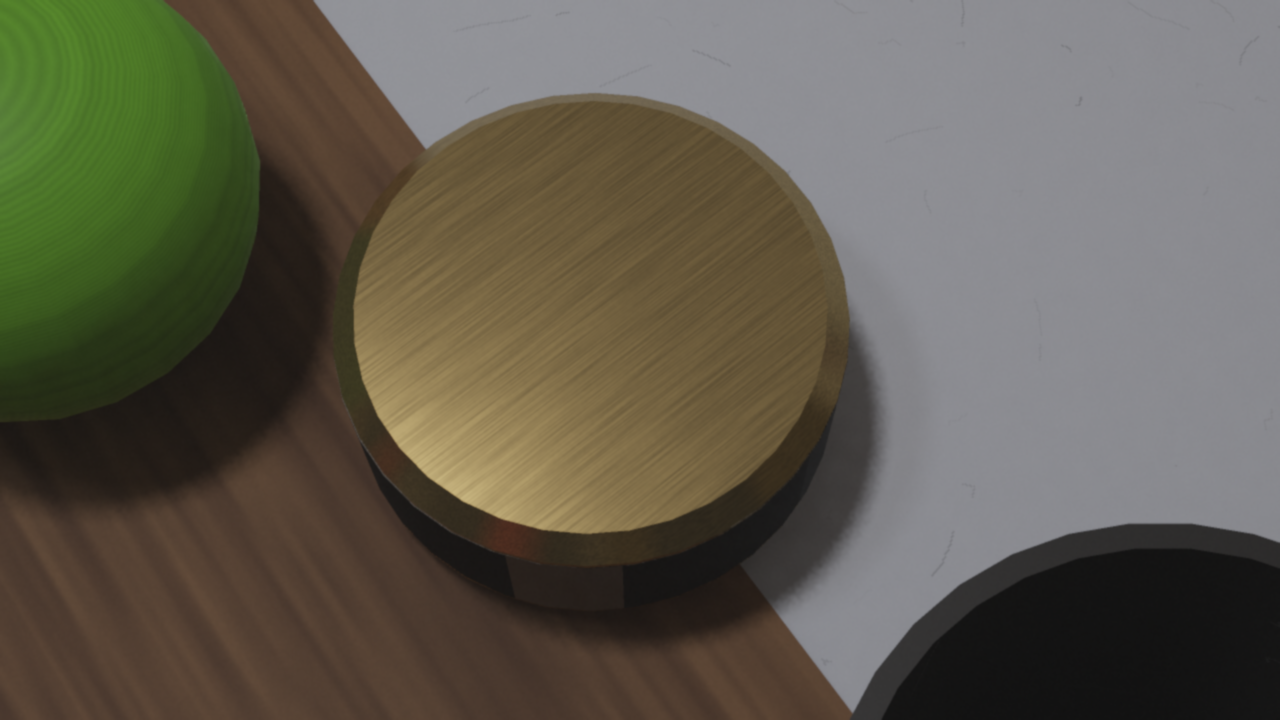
How far away from the viewer does the can at x=592, y=349 sit in inches? Roughly is fine.
About 12 inches.
Guess how far the spot at x=516, y=591 is from the lens. [inches] Roughly is fine.
About 12 inches.
Estimate, in the real 3D scene, the distance from the spot at x=200, y=551 to the spot at x=516, y=591. [inches] Roughly is fine.
About 2 inches.
how far is the can at x=592, y=349 from the spot at x=31, y=613 in real life
[inches] Roughly is fine.
About 4 inches.
how far between the spot at x=283, y=85 and the spot at x=789, y=155
[inches] Roughly is fine.
About 4 inches.
Distance from camera to the spot at x=251, y=121: does it exceed 30 inches?
Nope.
